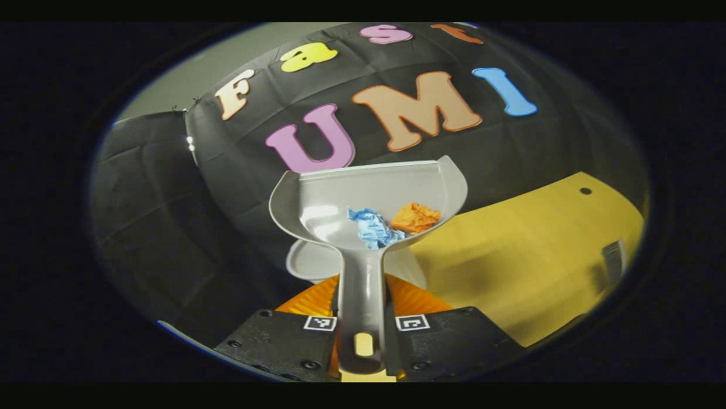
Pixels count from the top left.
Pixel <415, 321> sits 0.067 m from the camera.
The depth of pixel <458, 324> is 0.058 m.
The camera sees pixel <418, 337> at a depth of 0.054 m.
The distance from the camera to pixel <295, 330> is 0.059 m.
